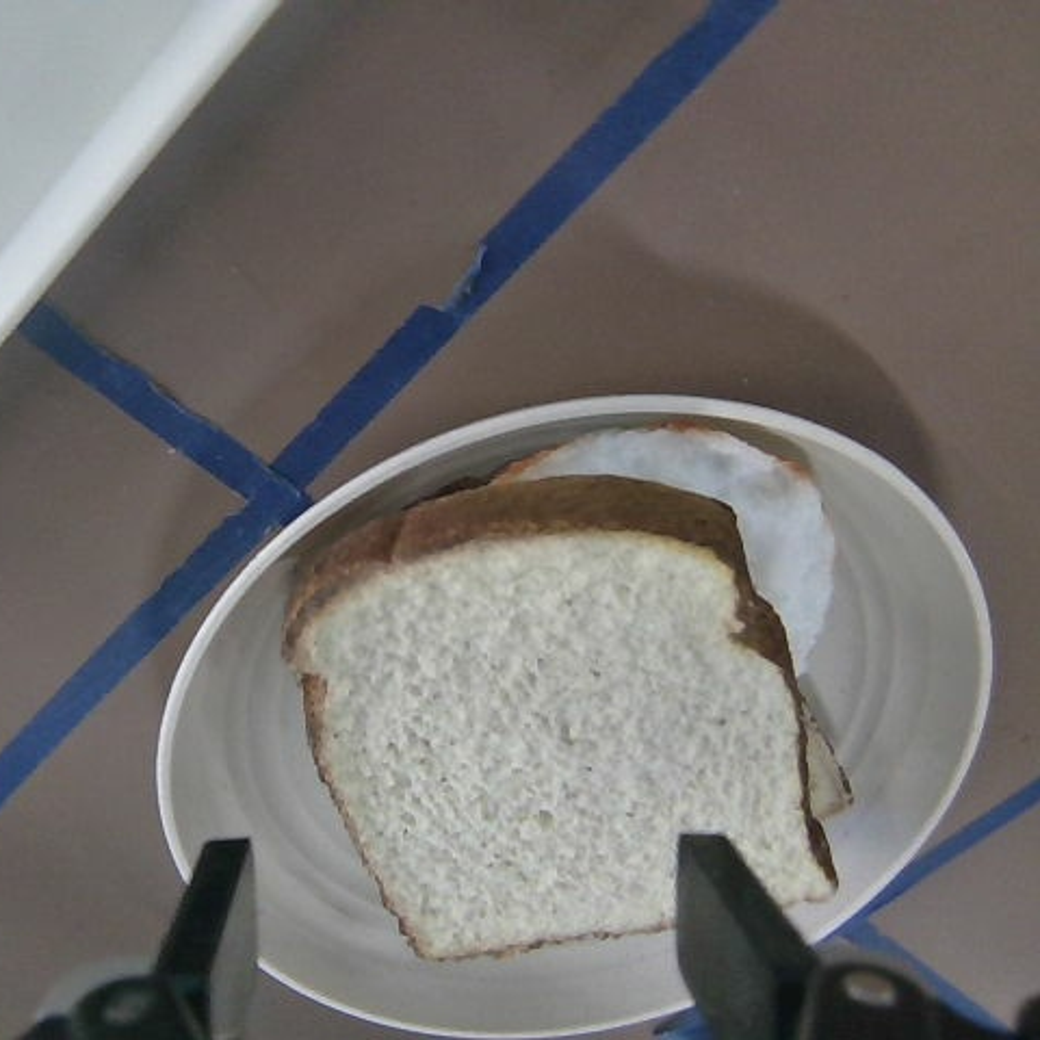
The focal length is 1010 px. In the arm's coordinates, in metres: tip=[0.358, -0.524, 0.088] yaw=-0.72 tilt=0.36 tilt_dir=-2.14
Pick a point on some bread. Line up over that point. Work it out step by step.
Bread: pixel (544, 666)
Spot straight below the gripper: (430, 696)
Offset right in the image ≈ 0.022 m
Offset up in the image ≈ 0.010 m
Image right, in the arm's axes = (cos(yaw), sin(yaw)) = (cos(-0.72), sin(-0.72)) = (0.752, -0.659)
Image up, in the arm's axes = (-sin(yaw), cos(yaw)) = (0.659, 0.752)
Move = offset right * image right + offset up * image up = 0.022 * (0.752, -0.659) + 0.010 * (0.659, 0.752) = (0.023, -0.007) m
New position = tip + move = (0.358, -0.524) + (0.023, -0.007) = (0.381, -0.531) m
Distance to move = sqrt(0.023^2 + (-0.007)^2) = 0.024 m
Lined up already (within 0.02 m)? 0.024 >= 0.02, so no
